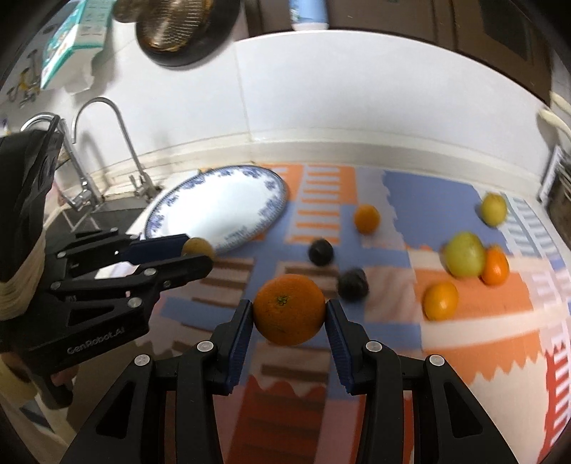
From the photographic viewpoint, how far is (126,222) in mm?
361

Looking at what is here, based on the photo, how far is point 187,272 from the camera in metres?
0.134

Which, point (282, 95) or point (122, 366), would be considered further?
point (282, 95)

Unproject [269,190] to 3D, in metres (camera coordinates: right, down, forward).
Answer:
(-0.028, -0.078, 0.307)

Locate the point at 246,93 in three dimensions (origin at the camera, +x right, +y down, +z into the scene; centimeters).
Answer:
(-7.5, -26.6, 31.4)

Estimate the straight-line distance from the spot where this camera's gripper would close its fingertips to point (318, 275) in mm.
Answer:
85

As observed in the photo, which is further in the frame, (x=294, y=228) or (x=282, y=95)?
(x=282, y=95)

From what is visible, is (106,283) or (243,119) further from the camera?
(243,119)

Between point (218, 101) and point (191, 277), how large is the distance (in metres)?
0.350

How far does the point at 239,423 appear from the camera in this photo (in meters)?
0.120

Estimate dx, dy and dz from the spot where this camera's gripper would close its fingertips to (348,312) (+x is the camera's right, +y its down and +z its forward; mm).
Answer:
(50, 21, 49)

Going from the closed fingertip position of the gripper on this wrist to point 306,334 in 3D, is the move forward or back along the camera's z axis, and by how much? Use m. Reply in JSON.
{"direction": "back", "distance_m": 0.025}

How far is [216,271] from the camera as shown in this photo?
0.224 metres

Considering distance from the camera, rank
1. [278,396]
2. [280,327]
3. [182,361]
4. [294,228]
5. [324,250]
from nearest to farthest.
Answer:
[182,361]
[280,327]
[278,396]
[324,250]
[294,228]

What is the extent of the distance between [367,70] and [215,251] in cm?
35.0

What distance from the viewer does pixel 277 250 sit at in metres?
0.238

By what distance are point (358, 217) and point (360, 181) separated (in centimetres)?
11.4

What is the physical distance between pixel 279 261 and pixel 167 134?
40.3 centimetres

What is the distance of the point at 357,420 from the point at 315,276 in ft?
0.444

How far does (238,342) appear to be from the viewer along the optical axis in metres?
0.079

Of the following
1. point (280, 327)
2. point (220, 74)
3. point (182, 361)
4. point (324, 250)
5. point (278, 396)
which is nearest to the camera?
point (182, 361)

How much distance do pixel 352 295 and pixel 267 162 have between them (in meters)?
0.311

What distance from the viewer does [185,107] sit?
33.9 cm

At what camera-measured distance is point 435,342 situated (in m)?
0.144

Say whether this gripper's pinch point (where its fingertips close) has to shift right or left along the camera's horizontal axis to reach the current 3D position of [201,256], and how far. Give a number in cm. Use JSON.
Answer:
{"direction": "left", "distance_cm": 6.2}

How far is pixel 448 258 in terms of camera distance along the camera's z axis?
0.587 feet

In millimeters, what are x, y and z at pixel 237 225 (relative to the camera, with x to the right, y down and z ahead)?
(-63, -24, 264)
